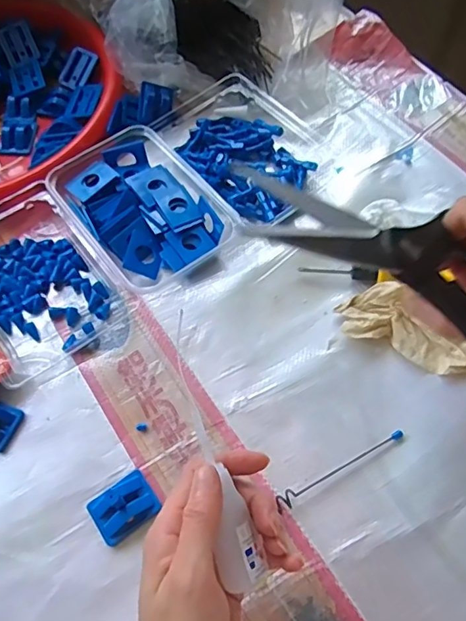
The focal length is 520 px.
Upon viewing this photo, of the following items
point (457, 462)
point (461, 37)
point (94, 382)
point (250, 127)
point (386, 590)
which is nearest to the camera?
point (386, 590)

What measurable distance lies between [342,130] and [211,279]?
22.4 centimetres

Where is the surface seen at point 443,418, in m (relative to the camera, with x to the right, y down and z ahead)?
(0.156, 0.081, 0.388)

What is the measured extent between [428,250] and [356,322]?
134mm

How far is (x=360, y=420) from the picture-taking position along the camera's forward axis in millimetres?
393

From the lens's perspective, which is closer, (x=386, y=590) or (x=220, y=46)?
(x=386, y=590)

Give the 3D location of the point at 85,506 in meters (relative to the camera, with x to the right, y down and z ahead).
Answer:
(-0.105, 0.140, 0.368)

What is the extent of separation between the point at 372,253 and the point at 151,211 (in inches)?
10.29

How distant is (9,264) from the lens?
0.47 metres

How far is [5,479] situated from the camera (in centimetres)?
38.4

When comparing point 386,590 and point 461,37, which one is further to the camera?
point 461,37

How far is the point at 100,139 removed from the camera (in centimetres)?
51.2

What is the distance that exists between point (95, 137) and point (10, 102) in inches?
4.87

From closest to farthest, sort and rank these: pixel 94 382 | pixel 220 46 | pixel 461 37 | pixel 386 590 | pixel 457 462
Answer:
pixel 386 590 → pixel 457 462 → pixel 94 382 → pixel 220 46 → pixel 461 37

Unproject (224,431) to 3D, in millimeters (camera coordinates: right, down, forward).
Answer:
(-7, 92, 393)

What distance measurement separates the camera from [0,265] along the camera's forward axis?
1.543 ft

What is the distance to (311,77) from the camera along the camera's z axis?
21.78 inches

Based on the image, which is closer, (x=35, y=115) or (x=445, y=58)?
(x=35, y=115)

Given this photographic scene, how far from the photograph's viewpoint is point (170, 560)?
262mm

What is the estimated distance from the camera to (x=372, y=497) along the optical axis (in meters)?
0.37

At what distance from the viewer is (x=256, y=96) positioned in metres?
0.53

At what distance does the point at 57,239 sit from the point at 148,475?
0.24 m

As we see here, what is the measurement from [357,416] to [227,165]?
26.8 centimetres
